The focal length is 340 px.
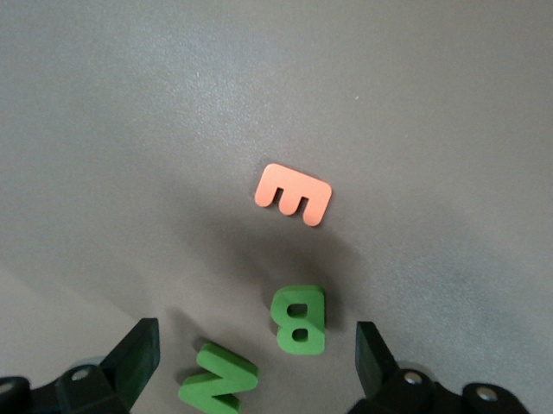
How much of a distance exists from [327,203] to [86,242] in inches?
4.63

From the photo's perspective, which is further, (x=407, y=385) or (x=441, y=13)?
(x=441, y=13)

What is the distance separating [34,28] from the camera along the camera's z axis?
15.2 centimetres

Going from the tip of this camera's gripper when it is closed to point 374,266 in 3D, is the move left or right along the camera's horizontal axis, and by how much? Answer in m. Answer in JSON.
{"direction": "right", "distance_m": 0.055}

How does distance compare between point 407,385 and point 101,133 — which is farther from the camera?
point 101,133

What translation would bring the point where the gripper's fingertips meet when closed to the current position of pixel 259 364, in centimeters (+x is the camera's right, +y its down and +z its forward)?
(0.1, 1.4, 0.1)

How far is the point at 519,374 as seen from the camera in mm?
161

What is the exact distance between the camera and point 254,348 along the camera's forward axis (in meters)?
0.165

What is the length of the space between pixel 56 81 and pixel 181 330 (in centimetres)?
13.2

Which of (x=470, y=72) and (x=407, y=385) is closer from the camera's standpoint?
(x=407, y=385)

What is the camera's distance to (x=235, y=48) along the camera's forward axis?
0.150 meters

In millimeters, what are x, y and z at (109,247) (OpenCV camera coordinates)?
(-82, 18, 161)

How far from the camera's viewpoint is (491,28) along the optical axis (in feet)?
0.478

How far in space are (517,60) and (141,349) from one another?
0.660ft

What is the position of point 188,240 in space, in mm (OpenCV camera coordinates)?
(-43, 14, 160)

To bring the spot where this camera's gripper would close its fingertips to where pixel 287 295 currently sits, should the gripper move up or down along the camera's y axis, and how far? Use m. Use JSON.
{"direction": "up", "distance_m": 0.023}

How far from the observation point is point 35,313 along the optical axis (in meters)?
0.166

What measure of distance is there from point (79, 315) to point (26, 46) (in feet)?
0.425

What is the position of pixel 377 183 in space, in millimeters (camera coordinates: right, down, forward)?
(45, -13, 154)

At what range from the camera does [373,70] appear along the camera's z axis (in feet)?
0.489

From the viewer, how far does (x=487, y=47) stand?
0.481ft

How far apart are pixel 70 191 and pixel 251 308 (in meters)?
0.103

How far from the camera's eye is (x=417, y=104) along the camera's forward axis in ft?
0.492

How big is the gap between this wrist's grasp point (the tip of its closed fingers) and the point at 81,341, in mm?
89

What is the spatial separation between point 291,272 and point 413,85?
4.01 inches
